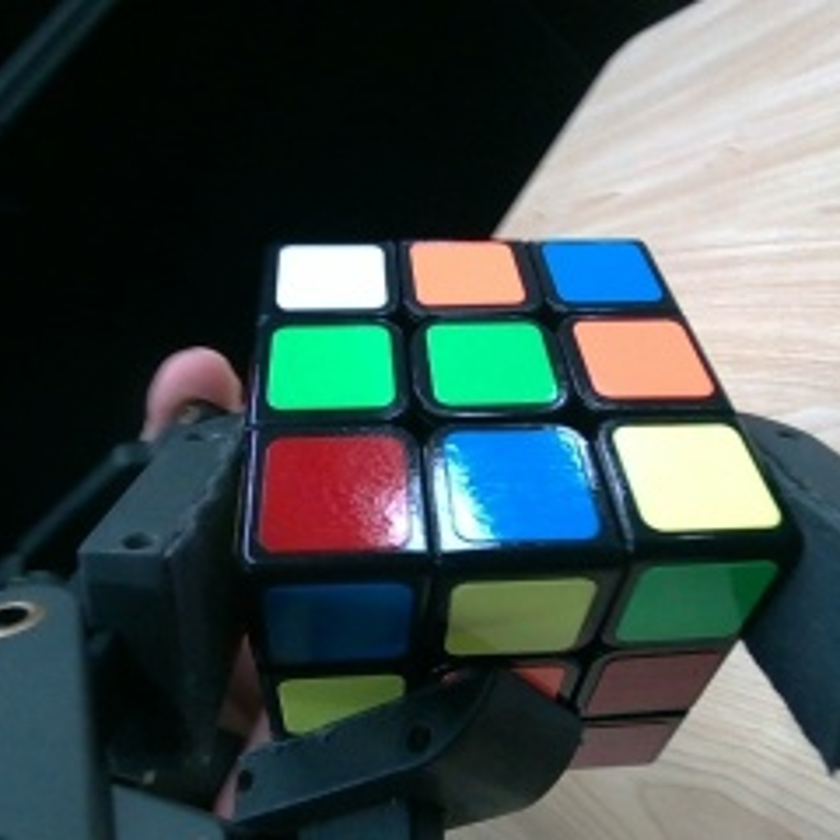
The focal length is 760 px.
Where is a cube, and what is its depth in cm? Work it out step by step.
Position in the image: (495, 400)
Opposite edges: (246, 504), (782, 504)
Size in the image = 782 − 246 = 536 px
Physical size ≈ 5.4 cm
Depth = focal length × physical size / size in the image = 760 × 5.4 / 536 = 7.7 cm
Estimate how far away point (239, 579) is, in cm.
7.1
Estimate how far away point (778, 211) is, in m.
0.321
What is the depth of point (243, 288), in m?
1.077
